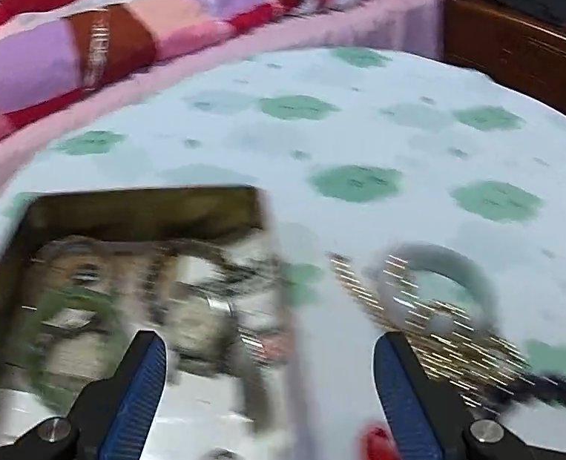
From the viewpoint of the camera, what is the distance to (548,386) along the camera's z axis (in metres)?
0.20

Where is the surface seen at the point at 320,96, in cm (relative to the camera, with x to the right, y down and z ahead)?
(3.7, -12.9, 42.7)

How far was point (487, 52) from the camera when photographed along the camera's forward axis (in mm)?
1334

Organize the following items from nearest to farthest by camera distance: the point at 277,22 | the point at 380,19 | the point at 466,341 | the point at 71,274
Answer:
1. the point at 466,341
2. the point at 71,274
3. the point at 277,22
4. the point at 380,19

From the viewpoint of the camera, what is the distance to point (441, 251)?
26.0 centimetres

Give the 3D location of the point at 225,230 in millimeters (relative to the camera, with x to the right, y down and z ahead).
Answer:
(-35, 0, 281)

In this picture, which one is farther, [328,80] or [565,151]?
[328,80]

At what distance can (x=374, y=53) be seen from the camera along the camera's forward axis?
48.9cm

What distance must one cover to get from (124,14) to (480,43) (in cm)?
112.0

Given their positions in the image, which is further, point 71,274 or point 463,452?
point 71,274

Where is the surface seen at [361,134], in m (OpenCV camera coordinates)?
(0.067, -0.080, 0.378)

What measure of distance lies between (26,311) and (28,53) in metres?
0.69

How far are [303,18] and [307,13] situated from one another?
0.04 meters

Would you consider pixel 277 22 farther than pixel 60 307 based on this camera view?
Yes

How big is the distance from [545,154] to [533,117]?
2.61 inches

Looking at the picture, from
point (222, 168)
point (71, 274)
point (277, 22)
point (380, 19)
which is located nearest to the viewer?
point (71, 274)

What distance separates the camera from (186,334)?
0.22 meters

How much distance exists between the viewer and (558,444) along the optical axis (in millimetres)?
177

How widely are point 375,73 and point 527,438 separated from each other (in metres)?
0.38

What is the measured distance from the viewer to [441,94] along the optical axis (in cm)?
42.7

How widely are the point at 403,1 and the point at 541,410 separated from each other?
4.523 feet

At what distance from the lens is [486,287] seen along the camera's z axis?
250 millimetres

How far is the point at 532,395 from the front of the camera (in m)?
0.20
